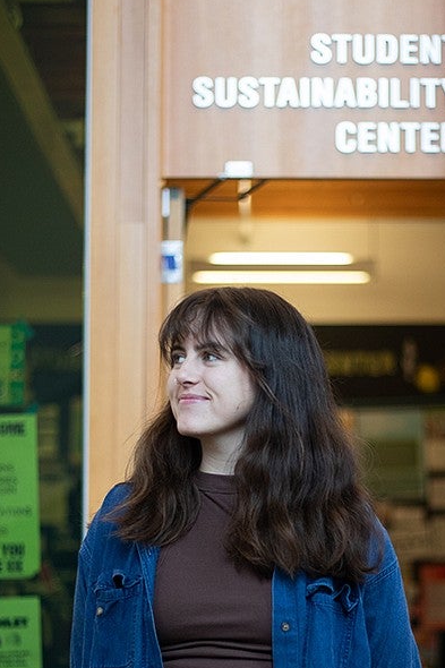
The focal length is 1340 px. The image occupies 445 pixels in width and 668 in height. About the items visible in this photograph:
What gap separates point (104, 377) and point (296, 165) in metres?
0.81

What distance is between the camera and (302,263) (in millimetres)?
7115

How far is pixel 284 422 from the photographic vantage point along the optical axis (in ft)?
8.33

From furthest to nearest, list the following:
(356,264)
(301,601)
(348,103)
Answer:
(356,264) > (348,103) > (301,601)

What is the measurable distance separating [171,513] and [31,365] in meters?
1.42

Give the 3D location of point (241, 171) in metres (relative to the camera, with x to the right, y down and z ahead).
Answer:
(0.05, -0.46, 3.81)

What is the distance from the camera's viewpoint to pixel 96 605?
8.25 ft

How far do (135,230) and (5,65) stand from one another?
0.64 m

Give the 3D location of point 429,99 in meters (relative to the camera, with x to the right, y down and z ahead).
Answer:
(0.60, -0.68, 3.84)

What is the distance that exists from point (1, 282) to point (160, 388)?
22.5 inches

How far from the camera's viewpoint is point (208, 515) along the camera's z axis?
8.33ft

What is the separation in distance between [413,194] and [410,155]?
1.01 metres

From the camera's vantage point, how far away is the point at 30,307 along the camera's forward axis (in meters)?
3.84

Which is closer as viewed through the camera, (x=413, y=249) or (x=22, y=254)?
(x=22, y=254)

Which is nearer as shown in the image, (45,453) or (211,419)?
(211,419)

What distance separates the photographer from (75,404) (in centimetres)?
381

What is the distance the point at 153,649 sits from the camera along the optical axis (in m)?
2.42

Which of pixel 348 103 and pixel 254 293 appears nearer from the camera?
pixel 254 293

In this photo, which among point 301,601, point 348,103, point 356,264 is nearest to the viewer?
point 301,601

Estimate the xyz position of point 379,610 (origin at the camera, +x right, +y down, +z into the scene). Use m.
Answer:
(0.30, 0.52, 2.53)

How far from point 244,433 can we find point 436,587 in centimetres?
550

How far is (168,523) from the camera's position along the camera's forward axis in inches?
98.5

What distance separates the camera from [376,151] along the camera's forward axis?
3822 mm
